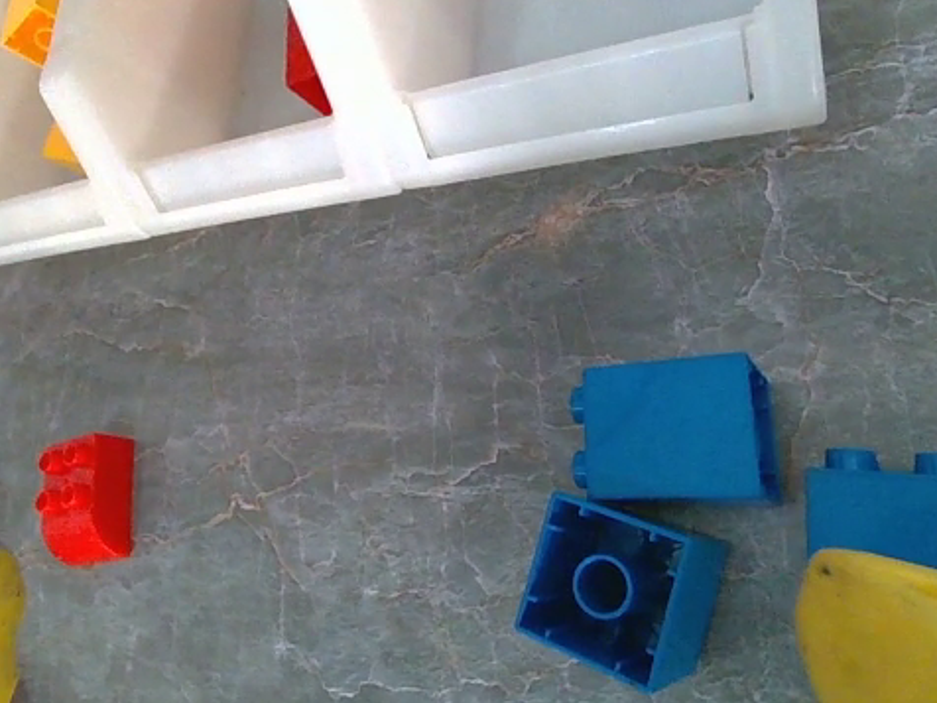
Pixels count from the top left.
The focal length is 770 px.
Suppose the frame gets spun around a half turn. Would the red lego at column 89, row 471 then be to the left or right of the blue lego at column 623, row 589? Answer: right
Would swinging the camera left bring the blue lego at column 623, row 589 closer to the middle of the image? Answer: no
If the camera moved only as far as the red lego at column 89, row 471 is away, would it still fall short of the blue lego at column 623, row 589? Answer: no
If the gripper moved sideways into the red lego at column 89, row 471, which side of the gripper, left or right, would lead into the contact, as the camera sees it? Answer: left
